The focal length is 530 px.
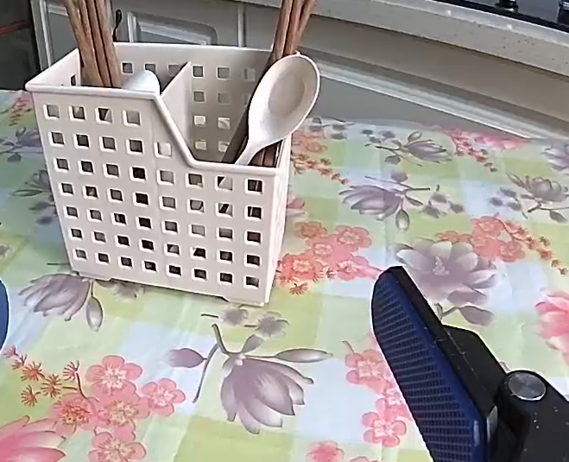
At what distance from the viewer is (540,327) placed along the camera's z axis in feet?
1.12

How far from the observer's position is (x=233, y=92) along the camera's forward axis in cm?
34.0

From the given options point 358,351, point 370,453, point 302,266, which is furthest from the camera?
point 302,266

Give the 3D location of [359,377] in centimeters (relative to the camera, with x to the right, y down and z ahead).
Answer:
(4.6, 8.8, 31.0)

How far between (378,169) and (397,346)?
15.90 inches

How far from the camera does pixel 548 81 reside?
62.0cm

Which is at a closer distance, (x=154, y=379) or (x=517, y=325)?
(x=154, y=379)

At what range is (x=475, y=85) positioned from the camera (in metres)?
0.69

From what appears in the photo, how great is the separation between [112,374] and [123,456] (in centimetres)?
5.8

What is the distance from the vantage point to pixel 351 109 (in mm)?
835

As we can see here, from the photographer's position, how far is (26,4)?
4.651ft

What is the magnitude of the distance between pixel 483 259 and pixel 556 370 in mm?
116

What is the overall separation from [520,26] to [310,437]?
59.0 centimetres

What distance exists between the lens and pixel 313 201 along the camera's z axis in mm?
455

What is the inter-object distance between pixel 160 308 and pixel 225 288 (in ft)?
0.15

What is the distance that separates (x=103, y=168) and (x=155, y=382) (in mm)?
130

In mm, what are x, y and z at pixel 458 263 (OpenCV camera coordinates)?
(134, 28, 396)

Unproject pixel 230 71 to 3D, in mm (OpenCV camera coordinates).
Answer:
(-33, -103, 332)

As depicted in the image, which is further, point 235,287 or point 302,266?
point 302,266

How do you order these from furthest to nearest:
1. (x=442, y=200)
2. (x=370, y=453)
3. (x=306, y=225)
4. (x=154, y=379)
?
(x=442, y=200) > (x=306, y=225) > (x=154, y=379) > (x=370, y=453)

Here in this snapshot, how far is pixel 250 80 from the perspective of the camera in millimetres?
333

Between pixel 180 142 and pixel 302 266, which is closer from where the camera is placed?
pixel 180 142

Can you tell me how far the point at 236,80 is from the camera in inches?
13.18
